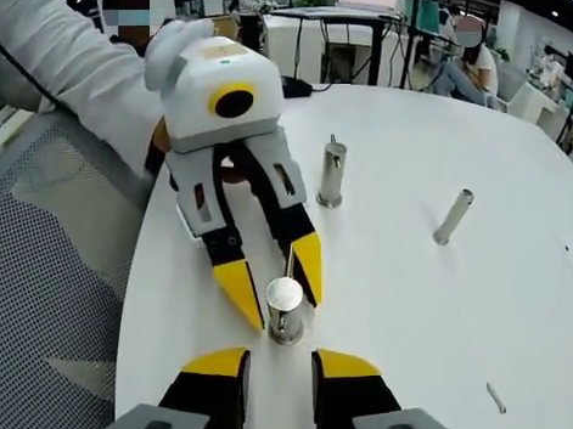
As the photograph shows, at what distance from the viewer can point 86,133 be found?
217 mm

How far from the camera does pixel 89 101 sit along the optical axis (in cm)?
18.6

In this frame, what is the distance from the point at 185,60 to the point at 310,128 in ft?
0.887

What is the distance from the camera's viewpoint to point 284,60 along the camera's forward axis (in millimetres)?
1666

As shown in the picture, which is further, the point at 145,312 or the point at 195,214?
the point at 145,312

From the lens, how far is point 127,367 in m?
0.143

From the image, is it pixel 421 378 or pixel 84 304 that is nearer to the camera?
pixel 421 378

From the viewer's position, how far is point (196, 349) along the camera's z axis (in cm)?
16.0

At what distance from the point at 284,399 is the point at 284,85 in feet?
1.537

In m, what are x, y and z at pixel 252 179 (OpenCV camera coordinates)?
(-0.025, -0.027, 0.189)

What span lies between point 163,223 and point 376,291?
21.4 centimetres

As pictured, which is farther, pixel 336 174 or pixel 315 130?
pixel 315 130

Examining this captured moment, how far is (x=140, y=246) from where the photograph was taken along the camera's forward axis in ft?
0.738

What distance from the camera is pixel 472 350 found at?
149 mm

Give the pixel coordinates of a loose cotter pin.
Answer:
(495,396)

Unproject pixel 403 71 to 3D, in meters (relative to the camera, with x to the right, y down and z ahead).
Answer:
(0.886, -1.098, 1.573)

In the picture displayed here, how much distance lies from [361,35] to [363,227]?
6.523ft

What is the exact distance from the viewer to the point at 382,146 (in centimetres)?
33.8
